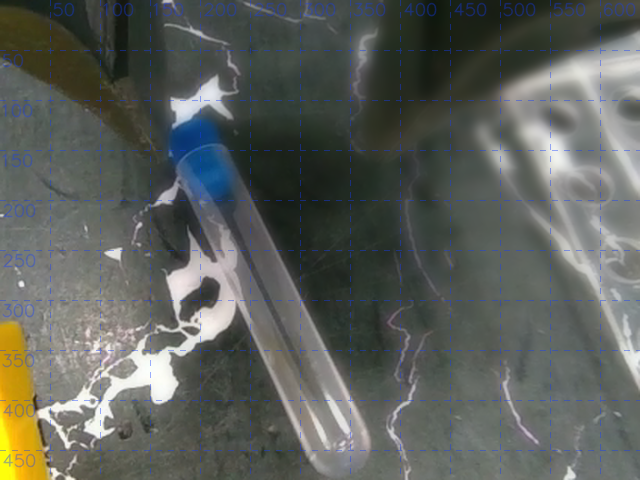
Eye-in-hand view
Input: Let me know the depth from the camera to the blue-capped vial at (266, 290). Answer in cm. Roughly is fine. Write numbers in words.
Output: fifteen centimetres
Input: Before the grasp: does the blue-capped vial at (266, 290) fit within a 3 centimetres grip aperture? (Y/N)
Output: Y
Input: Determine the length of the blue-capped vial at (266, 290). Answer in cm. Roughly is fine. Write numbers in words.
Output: nine centimetres
